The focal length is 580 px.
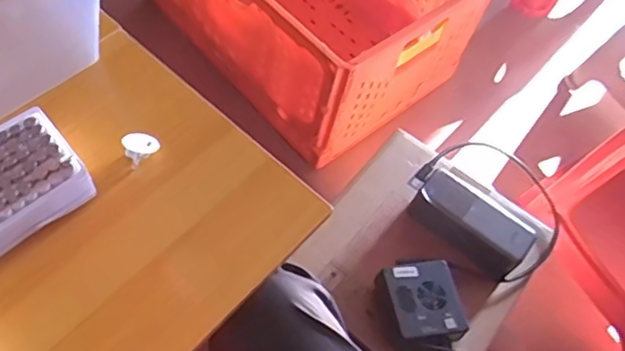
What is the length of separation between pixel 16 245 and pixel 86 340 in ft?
0.31

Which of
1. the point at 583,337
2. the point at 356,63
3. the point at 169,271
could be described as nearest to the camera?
the point at 169,271

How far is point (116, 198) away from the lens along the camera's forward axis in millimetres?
502

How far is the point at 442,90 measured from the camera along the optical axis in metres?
1.23

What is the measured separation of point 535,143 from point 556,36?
25.7 centimetres

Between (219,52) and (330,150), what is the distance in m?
0.30

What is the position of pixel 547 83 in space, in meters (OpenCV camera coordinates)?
(0.454, -0.187, 1.222)

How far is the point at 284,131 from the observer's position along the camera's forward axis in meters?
1.10

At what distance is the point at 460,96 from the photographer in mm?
1240

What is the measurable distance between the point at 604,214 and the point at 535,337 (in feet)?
0.93

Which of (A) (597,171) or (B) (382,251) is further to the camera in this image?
(A) (597,171)

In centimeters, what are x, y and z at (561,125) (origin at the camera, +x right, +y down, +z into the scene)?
(45.5, -10.0, 116.7)

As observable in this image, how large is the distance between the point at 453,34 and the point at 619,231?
45.1cm

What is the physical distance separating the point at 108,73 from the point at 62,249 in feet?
0.66

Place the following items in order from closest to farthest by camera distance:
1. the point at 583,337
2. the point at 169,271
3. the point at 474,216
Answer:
the point at 169,271
the point at 474,216
the point at 583,337

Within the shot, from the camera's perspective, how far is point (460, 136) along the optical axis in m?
1.25

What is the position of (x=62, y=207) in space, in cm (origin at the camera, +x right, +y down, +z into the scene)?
(-20.8, 2.7, 46.4)

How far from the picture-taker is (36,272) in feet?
1.51

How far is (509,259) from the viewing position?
26.66 inches

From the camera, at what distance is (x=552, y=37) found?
1282mm

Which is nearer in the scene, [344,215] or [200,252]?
[200,252]

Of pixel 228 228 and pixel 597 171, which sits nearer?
pixel 228 228

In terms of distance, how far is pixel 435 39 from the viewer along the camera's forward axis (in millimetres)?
1004
